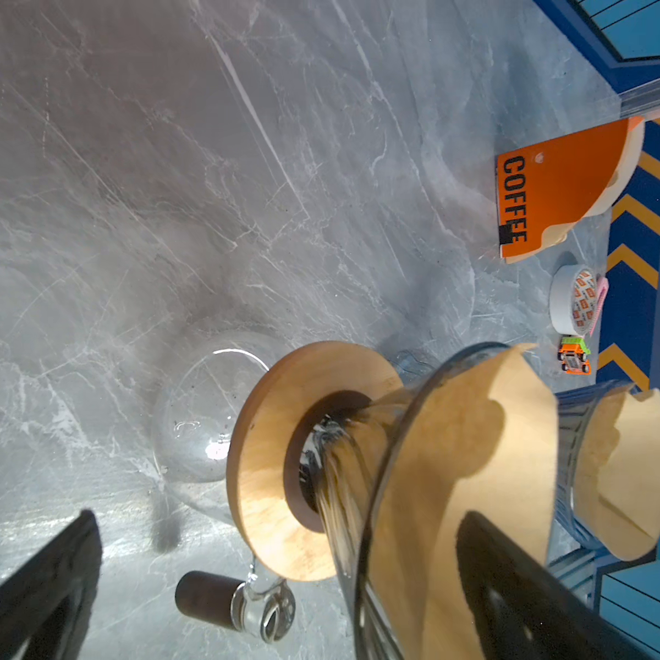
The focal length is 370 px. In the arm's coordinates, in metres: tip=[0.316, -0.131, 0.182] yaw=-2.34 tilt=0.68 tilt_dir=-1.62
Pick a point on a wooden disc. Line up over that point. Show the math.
Wooden disc: pixel (333, 377)
Where the gripper would land: (138, 400)
Offset right in the picture ≈ 0.058 m
Offset up in the picture ≈ 0.026 m
Picture right, in the arm's axes = (cos(yaw), sin(yaw)) = (cos(-2.34), sin(-2.34)) = (-0.696, -0.718)
Picture up, in the arm's axes = (-sin(yaw), cos(yaw)) = (0.718, -0.696)
Move = offset right · picture right + offset up · picture up = 0.058 · (-0.696, -0.718) + 0.026 · (0.718, -0.696) = (-0.022, -0.060) m
Target = tip + move = (0.316, -0.131) + (-0.022, -0.060) = (0.294, -0.191) m
Distance to move = √((-0.022)² + (-0.060)²) = 0.064 m
Lined up to begin with (within 0.02 m)? 0.064 ≥ 0.02, so no
